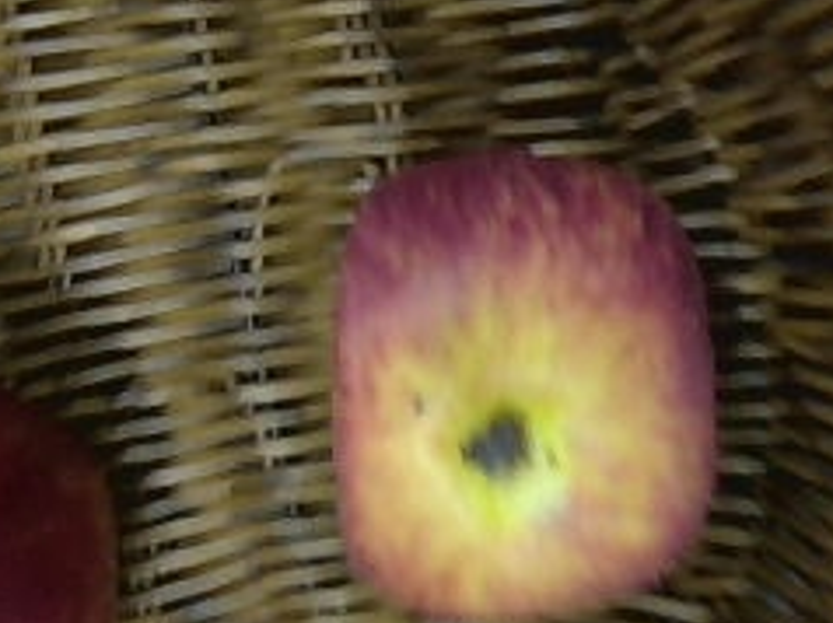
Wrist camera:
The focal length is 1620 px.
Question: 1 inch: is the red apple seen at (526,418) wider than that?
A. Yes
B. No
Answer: A. Yes

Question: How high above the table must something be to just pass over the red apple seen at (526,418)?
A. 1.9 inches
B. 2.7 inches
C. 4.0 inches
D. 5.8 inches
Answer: B. 2.7 inches

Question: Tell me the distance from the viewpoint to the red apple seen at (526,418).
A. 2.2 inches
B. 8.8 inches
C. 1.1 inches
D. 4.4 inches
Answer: B. 8.8 inches

